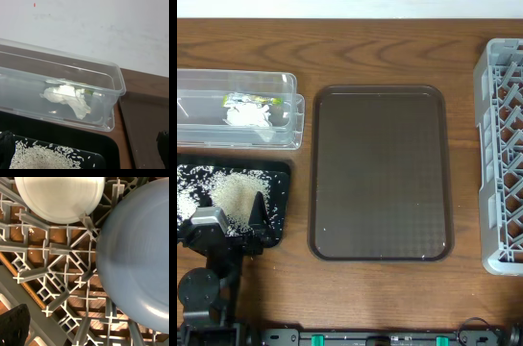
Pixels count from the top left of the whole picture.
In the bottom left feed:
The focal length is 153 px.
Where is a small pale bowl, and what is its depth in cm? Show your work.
Location: (60, 196)
Edges: (23, 200), (99, 200)
Apparent size = 99 − 23 = 76 px
True size ≈ 8.9 cm
Distance from the camera = focal length × true size / apparent size = 153 × 8.9 / 76 = 17.9 cm
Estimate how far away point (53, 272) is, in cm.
25.3
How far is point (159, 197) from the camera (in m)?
0.159
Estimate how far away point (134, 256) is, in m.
0.160
